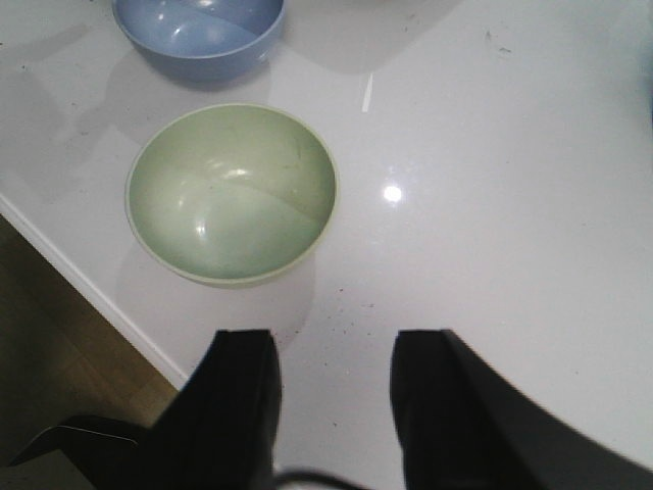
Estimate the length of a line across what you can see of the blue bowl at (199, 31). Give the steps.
Real size ≈ 10.8 cm
Edge pixels: (131, 41), (273, 41)
Size in pixels = 273 - 131 = 142 px
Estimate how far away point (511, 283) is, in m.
0.365
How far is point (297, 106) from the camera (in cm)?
43.2
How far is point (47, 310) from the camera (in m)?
1.146
